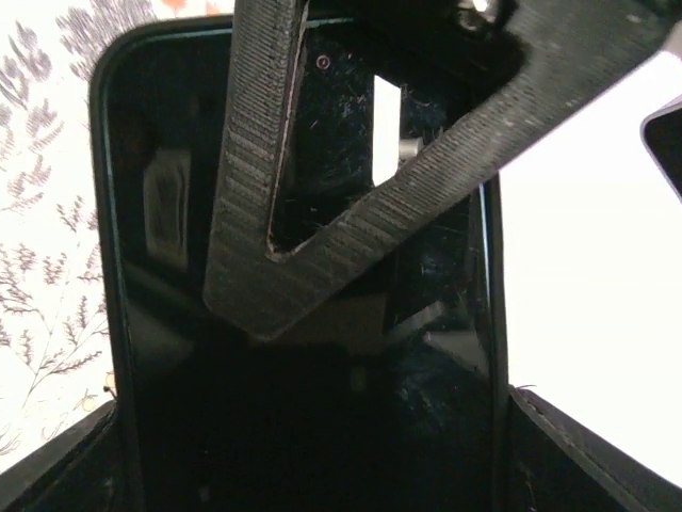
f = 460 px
How far away from the viewer does the black phone case at pixel (303, 373) sit?
Answer: 8.5cm.
How far away from the viewer does point (177, 451) sit?
Answer: 8.5cm.
How far away from the viewer does point (145, 258) sit?
Answer: 8.2cm.
How far away from the viewer does point (487, 63) sit?
Answer: 7.2cm.
